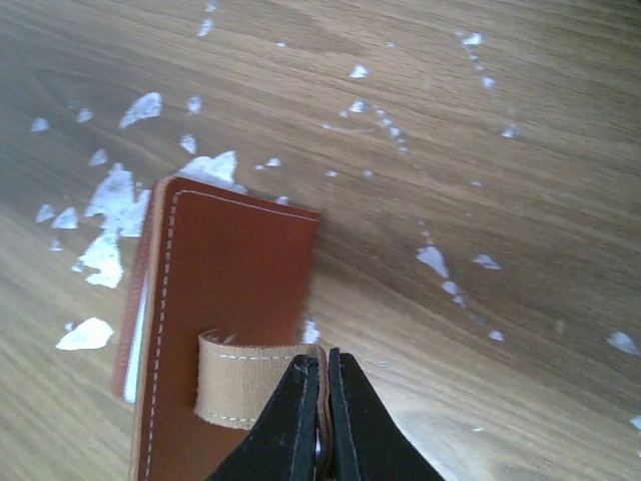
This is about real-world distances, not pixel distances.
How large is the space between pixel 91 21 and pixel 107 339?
17.4 centimetres

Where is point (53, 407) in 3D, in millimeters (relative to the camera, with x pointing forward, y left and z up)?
(204, 141, -87)

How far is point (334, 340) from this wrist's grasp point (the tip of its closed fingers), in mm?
64

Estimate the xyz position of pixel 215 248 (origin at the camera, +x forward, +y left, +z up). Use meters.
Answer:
(0.109, 0.030, -0.002)

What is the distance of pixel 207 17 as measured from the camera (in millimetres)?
191

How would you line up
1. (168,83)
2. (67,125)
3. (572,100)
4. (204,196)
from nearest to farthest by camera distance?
(204,196)
(572,100)
(168,83)
(67,125)

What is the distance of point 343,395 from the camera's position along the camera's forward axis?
7.1 cm

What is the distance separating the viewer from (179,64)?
7.66 inches

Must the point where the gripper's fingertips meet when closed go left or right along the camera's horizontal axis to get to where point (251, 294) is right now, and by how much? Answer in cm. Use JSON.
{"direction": "left", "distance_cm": 2.3}

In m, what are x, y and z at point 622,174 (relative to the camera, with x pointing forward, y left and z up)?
(0.132, -0.102, 0.023)

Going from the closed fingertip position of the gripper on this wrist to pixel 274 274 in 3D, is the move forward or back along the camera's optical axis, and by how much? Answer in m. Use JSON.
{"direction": "forward", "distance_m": 0.041}

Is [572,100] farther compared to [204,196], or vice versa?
[572,100]

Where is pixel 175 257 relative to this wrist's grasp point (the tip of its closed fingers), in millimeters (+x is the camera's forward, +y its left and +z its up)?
(2, 37, 29)

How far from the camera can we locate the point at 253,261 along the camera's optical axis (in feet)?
0.41

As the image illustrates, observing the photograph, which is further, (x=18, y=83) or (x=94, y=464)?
(x=18, y=83)

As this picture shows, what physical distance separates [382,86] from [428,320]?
3.77 inches

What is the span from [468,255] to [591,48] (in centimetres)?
8.5

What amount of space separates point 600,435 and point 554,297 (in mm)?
47

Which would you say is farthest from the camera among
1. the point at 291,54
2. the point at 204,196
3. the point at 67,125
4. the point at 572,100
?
the point at 67,125

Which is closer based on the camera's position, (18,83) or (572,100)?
(572,100)

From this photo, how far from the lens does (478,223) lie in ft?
0.48

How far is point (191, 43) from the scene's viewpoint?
19.3 cm

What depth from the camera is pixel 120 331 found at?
19.3 cm

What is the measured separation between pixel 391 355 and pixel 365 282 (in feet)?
0.10

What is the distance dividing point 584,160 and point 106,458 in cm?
24.6

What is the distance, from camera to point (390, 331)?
0.15 metres

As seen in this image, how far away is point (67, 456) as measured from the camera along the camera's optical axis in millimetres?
199
